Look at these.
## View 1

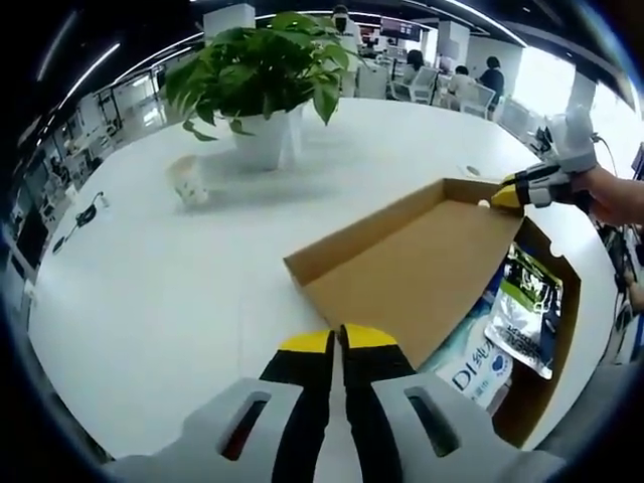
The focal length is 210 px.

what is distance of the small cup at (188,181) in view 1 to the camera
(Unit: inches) 11.8 in
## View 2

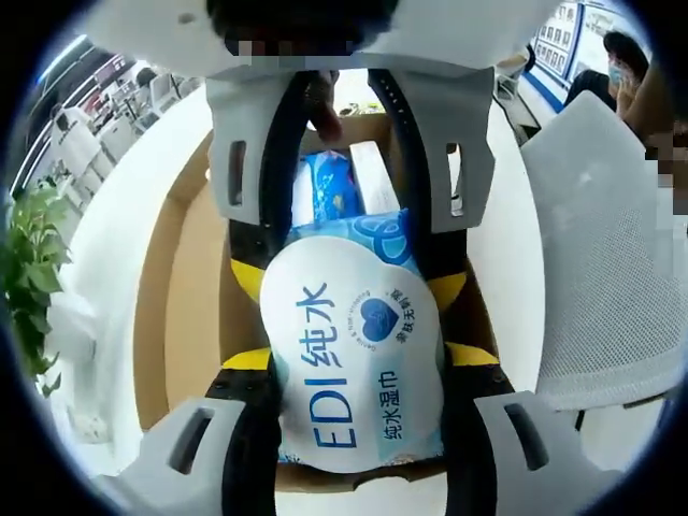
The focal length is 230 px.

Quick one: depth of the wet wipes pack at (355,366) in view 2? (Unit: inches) 3.1 in
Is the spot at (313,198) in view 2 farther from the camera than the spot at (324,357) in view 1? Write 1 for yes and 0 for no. 1
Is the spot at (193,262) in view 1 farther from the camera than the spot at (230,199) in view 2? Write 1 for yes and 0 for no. 1
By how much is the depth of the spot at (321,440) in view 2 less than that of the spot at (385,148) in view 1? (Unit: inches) 16.1 in
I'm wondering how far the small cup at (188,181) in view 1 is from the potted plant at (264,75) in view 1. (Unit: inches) 8.4 in
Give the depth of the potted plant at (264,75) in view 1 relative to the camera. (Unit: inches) 9.6 in
